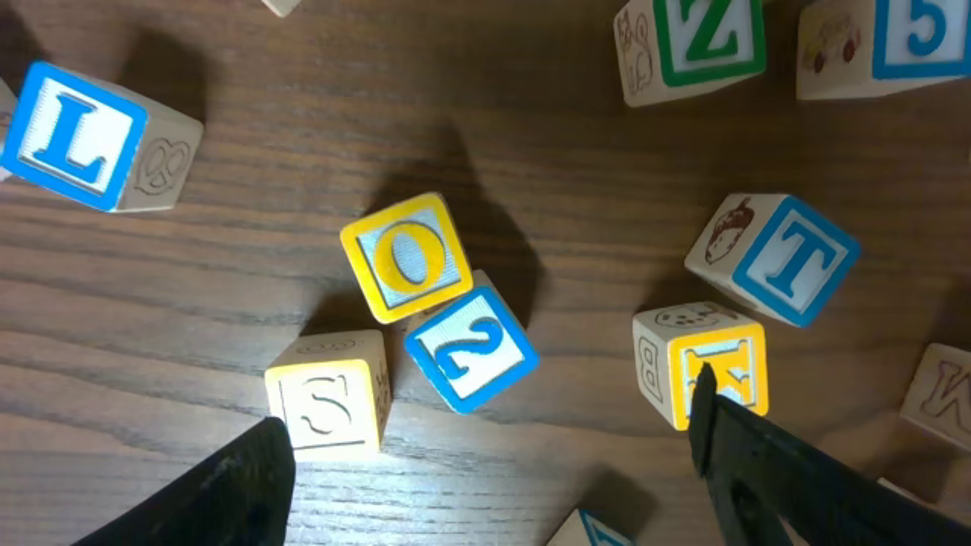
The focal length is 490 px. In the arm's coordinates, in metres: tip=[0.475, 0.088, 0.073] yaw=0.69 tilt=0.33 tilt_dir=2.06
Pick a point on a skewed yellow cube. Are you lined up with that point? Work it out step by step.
Skewed yellow cube: pixel (402, 244)
Spot straight below the gripper: (469, 373)
Offset right in the image: about -0.019 m
Offset up in the image: about 0.037 m
Image right, in the arm's axes = (cos(yaw), sin(yaw)) = (cos(0.69), sin(0.69)) = (0.771, 0.637)
Image up, in the arm's axes = (-sin(yaw), cos(yaw)) = (-0.637, 0.771)
Move = offset right * image right + offset up * image up = -0.019 * (0.771, 0.637) + 0.037 * (-0.637, 0.771) = (-0.038, 0.016) m
Target = tip + move = (0.475, 0.088) + (-0.038, 0.016) = (0.437, 0.104) m
Distance to move = sqrt((-0.038)^2 + 0.016^2) = 0.041 m
Lined up (within 0.02 m)? 0.041 >= 0.02, so no
